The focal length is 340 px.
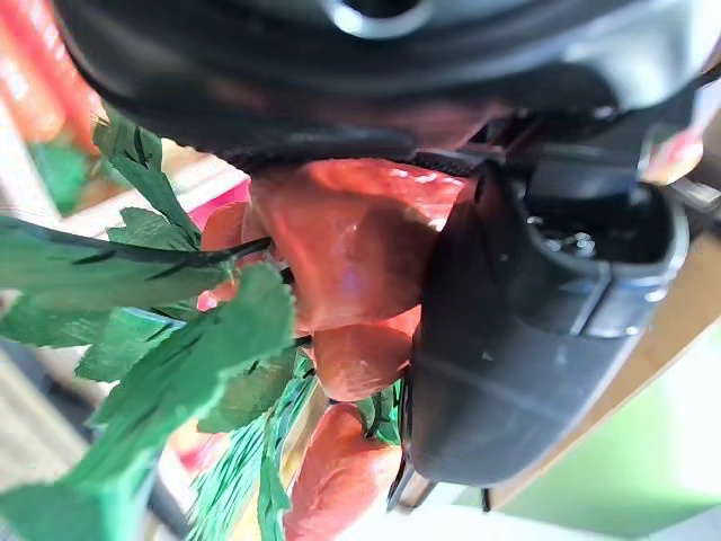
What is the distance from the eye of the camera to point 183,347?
0.226 feet

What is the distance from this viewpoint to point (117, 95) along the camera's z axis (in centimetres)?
5.0

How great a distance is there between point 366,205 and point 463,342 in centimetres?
3.3

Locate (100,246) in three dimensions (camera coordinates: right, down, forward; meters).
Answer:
(-0.061, -0.009, 0.075)

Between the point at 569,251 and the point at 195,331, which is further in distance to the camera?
the point at 195,331

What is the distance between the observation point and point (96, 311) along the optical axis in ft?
0.26

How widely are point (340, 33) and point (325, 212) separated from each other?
0.104 feet

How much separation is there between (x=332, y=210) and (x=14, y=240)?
0.07 meters

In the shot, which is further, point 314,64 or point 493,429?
point 493,429

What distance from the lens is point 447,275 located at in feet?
0.21

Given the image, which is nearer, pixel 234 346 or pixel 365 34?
pixel 365 34

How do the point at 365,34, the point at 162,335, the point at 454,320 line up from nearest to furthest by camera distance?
1. the point at 365,34
2. the point at 454,320
3. the point at 162,335

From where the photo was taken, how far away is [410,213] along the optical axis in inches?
2.89

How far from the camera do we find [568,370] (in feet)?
0.19

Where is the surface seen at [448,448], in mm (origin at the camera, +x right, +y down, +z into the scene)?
(16, 36, 77)

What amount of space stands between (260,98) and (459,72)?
0.03 metres

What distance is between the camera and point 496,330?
2.21 inches

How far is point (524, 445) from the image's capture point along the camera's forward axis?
7.1 centimetres

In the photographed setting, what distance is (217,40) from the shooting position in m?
0.04

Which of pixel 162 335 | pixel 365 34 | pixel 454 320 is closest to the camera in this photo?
pixel 365 34

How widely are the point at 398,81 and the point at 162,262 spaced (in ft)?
0.21

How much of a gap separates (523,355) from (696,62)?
45 millimetres

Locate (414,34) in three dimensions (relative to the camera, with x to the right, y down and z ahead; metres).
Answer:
(0.004, -0.030, 0.040)
